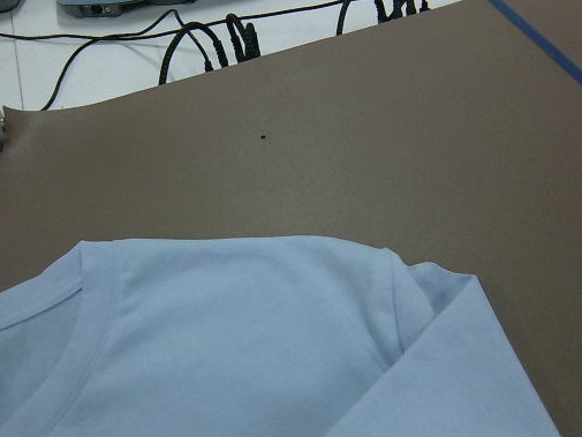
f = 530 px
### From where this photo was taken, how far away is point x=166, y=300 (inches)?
10.6 inches.

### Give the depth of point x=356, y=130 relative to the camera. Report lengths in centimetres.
34.1 centimetres.

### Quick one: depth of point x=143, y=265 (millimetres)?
284 millimetres.

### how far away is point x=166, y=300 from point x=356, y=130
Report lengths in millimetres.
160 millimetres.

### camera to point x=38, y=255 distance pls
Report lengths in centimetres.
29.0 centimetres.

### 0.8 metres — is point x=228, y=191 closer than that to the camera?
Yep.

